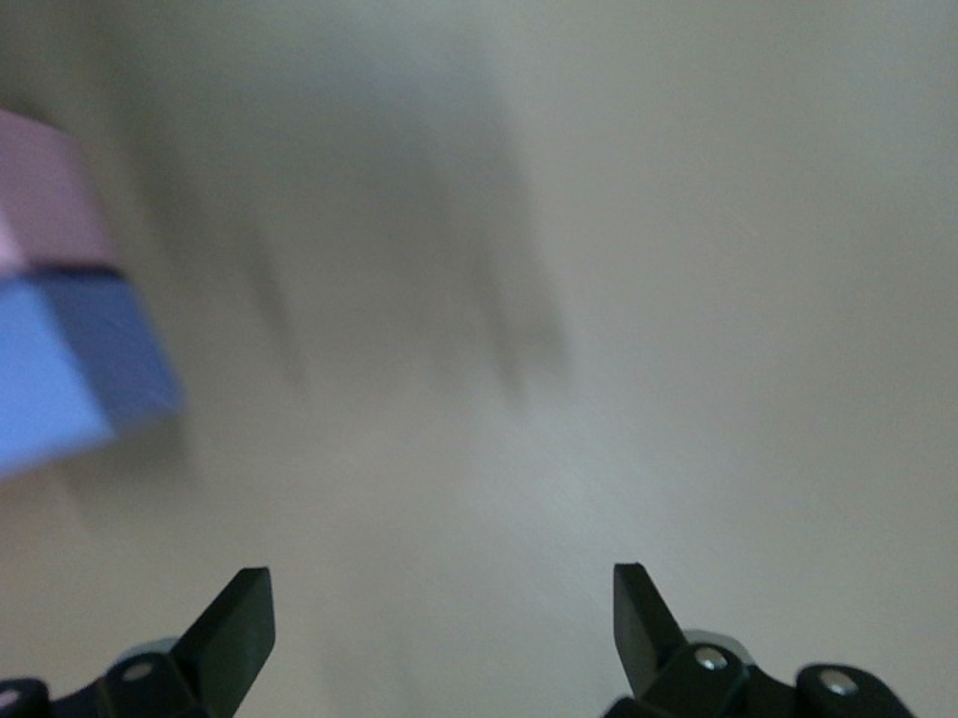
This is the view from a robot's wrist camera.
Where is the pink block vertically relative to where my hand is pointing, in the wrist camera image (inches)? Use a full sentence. To line the gripper up with the pink block in its own frame, it must move 4 inches up.
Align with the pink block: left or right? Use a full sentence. Measured against the claw, the pink block lies left.
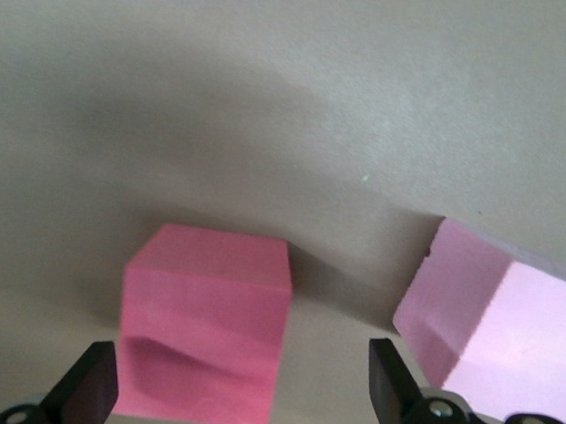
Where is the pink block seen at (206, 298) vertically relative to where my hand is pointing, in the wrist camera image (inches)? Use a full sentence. To line the gripper up with the pink block seen at (206, 298) in its own frame, it must move 1 inch up.
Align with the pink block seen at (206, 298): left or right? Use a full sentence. Measured against the claw, the pink block seen at (206, 298) lies left.
